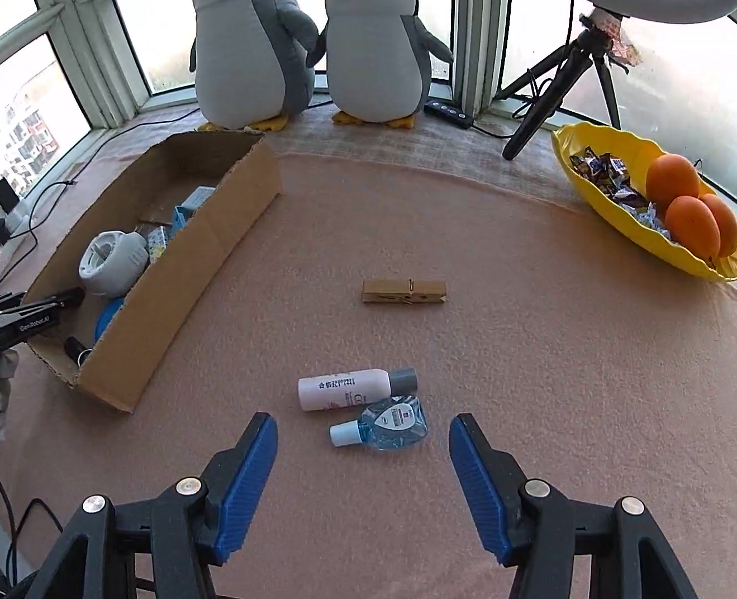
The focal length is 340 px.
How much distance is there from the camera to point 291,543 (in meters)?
0.161

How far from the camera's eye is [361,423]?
0.189 metres

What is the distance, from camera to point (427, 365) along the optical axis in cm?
21.9

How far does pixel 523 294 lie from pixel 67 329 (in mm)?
425

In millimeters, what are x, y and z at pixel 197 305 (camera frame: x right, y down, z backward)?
(-139, 3, -257)

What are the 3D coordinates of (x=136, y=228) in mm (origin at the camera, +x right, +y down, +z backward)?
(-260, -86, -321)

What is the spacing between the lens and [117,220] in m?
0.299

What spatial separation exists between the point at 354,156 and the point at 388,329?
0.711 ft

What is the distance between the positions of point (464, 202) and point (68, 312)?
1.369 ft

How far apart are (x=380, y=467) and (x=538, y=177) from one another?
0.325 m

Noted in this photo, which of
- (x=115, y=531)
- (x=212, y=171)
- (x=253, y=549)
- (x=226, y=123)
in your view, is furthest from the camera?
(x=226, y=123)

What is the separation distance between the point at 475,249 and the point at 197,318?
9.06 inches

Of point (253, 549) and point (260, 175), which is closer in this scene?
point (253, 549)

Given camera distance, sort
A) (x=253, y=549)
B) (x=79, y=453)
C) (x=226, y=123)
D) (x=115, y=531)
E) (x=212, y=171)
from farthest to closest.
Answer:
(x=226, y=123)
(x=212, y=171)
(x=79, y=453)
(x=253, y=549)
(x=115, y=531)

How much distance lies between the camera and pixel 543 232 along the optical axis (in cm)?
28.0

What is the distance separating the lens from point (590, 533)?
5.5 cm

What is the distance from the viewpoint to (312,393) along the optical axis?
0.194m

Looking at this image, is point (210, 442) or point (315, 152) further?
point (315, 152)

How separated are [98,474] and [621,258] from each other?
48.8cm

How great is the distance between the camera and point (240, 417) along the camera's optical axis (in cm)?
20.6

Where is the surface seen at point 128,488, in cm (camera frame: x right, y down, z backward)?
(-17.3, 13.1, -17.5)

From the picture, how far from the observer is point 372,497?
0.575ft

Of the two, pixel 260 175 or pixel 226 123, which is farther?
pixel 226 123
